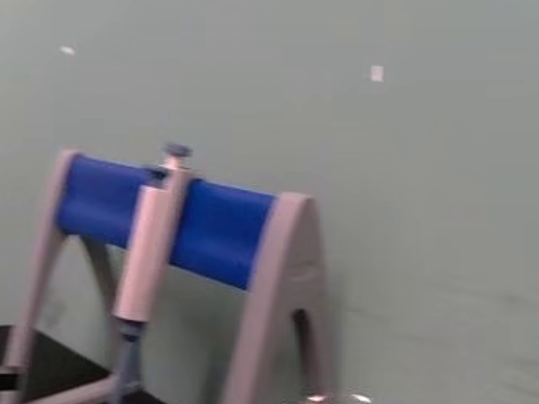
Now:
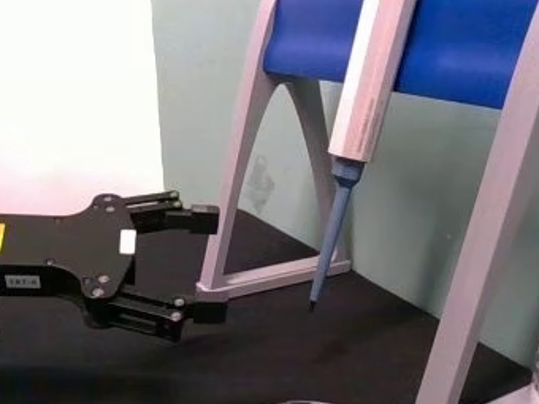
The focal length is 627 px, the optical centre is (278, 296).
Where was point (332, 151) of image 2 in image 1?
[117, 311]
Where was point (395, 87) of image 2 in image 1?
[170, 262]
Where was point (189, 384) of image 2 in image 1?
out of view
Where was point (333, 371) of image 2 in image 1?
out of view
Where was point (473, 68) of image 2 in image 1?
[227, 257]
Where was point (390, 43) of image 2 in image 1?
[164, 231]
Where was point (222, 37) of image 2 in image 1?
[10, 168]
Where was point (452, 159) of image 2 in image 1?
[221, 301]
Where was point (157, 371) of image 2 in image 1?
out of view
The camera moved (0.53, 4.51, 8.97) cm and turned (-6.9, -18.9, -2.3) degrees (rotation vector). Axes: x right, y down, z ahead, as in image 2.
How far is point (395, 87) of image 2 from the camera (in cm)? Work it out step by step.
In image 1: (170, 262)
Lens distortion: small
Corrected for the turn = (170, 262) rotated by (6.9, 18.9, 2.3) degrees = (382, 185)
Disparity in y = 185 - 87 = 98 px
Pixels from centre = 185 - 296 = -111 px
Depth = (focal length × move down - pixels from centre × move ahead) / disparity = (627 × 4.51 - (-111) × 8.97) / 98 = (2827.77 - (-995.67)) / 98 = 3823.44 / 98 = 39.0 cm
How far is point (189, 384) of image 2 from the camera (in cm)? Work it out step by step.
In image 1: out of view, so can't triangulate
Depth by eye ≈ 45.1 cm
